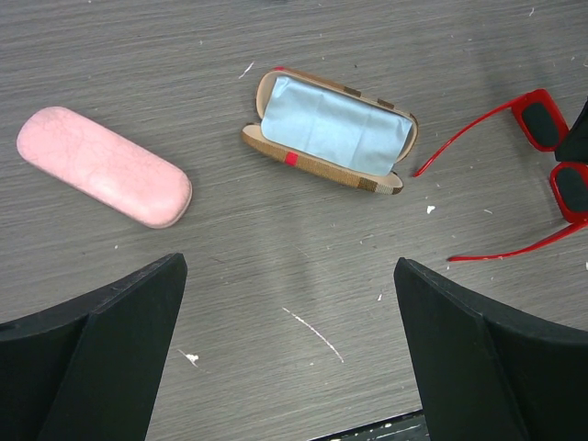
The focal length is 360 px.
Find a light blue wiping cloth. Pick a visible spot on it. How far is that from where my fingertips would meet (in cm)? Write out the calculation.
Where the fingertips would meet: at (289, 263), depth ≈ 14.9 cm
Light blue wiping cloth: at (317, 121), depth ≈ 34.9 cm
Ahead = object depth - fingertip depth = 34.9 - 14.9 = 20.0 cm
Right of the fingertips ≈ 2.4 cm
Down from the fingertips ≈ -11.4 cm
Distance = √(ahead² + right² + down²) = √(20.0² + 2.4² + (-11.4)²) = 23.1 cm
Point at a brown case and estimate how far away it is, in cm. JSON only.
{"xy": [389, 184], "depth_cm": 32.5}
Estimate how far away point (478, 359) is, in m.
0.083
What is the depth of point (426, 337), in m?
0.114
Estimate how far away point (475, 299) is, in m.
0.097
